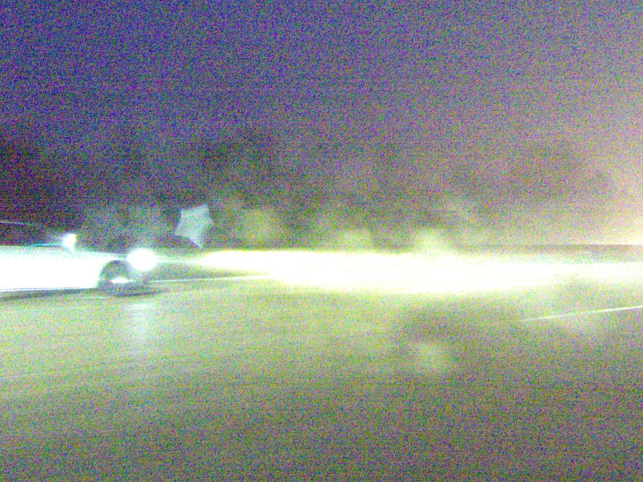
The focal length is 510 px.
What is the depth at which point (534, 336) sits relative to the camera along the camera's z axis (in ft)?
23.5

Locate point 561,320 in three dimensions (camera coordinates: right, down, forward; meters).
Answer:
(3.84, 1.21, 8.41)

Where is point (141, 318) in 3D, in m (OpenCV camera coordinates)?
(-2.76, 1.13, 7.82)

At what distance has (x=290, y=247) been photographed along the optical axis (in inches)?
641

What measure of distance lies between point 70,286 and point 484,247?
51.8 feet

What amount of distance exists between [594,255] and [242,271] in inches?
718

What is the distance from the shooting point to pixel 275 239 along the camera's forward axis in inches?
757

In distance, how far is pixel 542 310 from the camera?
9.27 metres

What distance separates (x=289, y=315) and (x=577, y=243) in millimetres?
20794

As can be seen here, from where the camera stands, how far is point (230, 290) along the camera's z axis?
11037 millimetres

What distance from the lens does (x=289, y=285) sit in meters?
12.1

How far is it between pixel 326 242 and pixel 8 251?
1268cm

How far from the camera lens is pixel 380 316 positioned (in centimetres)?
847

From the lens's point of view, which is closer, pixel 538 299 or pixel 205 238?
pixel 538 299

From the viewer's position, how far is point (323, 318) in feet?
26.7

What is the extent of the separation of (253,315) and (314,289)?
10.3 ft

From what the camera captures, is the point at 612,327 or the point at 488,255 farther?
the point at 488,255

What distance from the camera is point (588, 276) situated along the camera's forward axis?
50.1 ft

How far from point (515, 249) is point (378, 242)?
7.41 m

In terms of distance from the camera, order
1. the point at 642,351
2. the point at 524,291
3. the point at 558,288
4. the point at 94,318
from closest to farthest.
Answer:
1. the point at 642,351
2. the point at 94,318
3. the point at 524,291
4. the point at 558,288

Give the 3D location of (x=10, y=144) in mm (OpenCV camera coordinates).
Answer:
(-28625, -8573, 46229)

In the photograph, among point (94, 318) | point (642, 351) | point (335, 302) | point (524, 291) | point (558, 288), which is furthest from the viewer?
point (558, 288)

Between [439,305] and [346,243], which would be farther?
[346,243]
